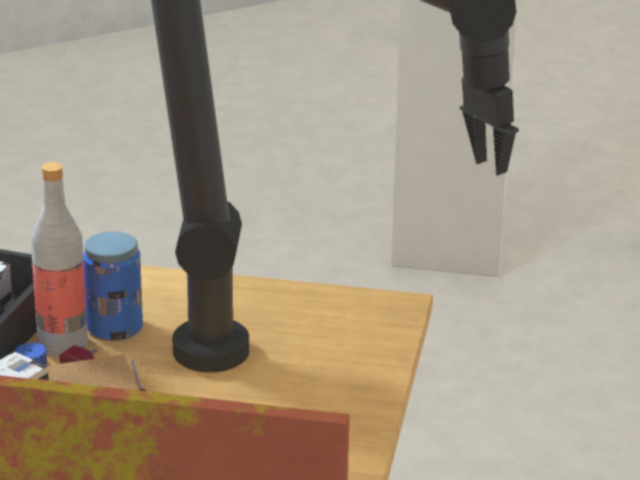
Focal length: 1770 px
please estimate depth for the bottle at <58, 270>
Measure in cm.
262
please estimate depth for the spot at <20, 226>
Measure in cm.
471
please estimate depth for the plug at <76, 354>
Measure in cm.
265
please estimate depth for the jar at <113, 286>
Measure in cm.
269
